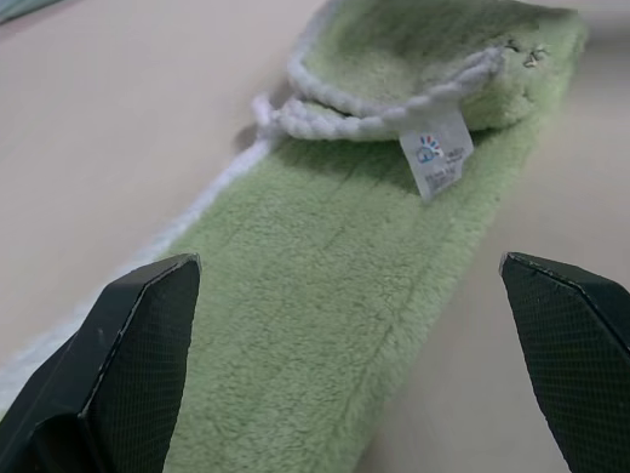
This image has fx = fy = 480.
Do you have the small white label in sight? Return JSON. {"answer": true}
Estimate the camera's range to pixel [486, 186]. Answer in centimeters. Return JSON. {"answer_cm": 17.9}
